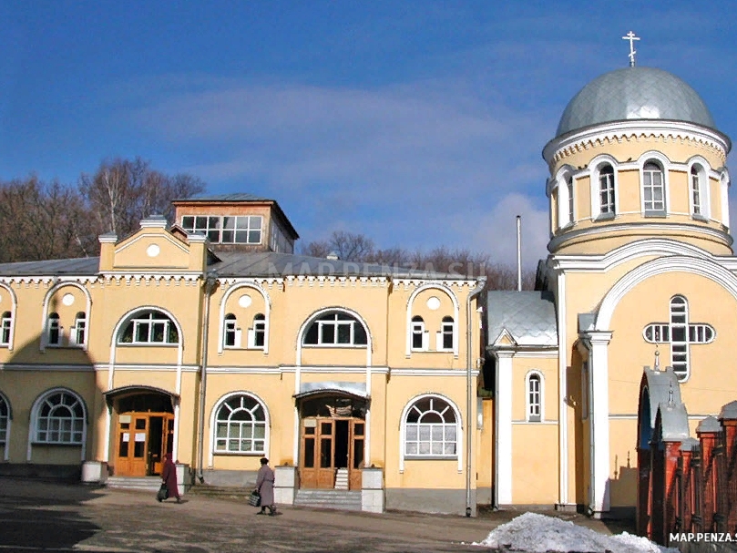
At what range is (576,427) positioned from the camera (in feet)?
86.6

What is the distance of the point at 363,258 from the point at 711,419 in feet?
146

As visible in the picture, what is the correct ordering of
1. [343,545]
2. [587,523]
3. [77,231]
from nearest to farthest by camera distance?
[343,545] < [587,523] < [77,231]

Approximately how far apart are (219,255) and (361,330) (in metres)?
6.91

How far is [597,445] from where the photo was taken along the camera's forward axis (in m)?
24.8

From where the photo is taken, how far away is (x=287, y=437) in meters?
25.6

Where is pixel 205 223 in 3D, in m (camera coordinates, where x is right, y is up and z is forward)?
(-5.91, 1.91, 32.61)

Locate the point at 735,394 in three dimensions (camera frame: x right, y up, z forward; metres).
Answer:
(10.24, -3.30, 25.00)

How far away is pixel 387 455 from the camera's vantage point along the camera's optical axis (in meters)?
25.7

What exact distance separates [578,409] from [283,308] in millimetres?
9234

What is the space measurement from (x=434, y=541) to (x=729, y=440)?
20.2 ft

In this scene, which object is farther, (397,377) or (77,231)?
(77,231)

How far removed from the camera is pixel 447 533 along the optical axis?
1982 cm

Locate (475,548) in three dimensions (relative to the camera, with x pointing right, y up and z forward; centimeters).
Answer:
(195, -500, 1647)

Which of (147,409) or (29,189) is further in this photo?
(29,189)

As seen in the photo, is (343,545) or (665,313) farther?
(665,313)

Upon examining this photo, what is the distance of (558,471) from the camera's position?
86.5 ft

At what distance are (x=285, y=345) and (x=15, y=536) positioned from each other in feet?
41.1

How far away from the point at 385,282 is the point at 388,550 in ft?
38.9

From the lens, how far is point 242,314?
26795 millimetres

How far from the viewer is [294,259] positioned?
1150 inches

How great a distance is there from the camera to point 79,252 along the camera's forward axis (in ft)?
141

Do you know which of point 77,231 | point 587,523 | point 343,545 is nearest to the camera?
point 343,545
